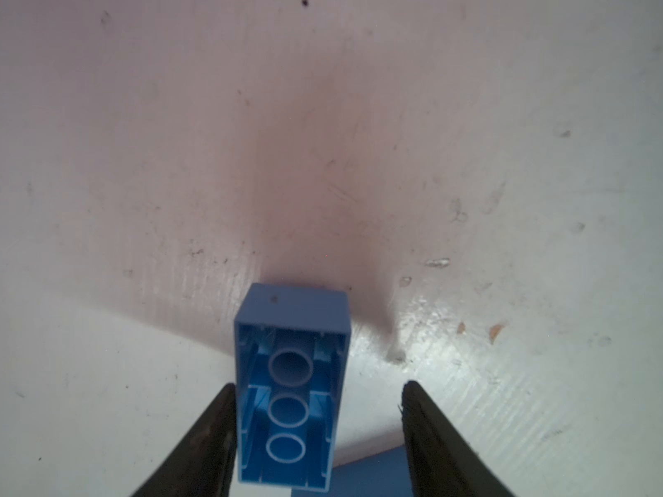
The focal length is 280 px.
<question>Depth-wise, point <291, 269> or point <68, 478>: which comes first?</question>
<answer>point <291, 269></answer>
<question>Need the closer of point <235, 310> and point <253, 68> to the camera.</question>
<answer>point <253, 68></answer>
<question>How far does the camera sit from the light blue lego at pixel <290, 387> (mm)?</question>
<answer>83</answer>
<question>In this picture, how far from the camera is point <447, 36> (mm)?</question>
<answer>71</answer>
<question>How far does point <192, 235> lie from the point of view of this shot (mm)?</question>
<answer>89</answer>
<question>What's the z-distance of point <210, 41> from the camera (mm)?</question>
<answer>70</answer>
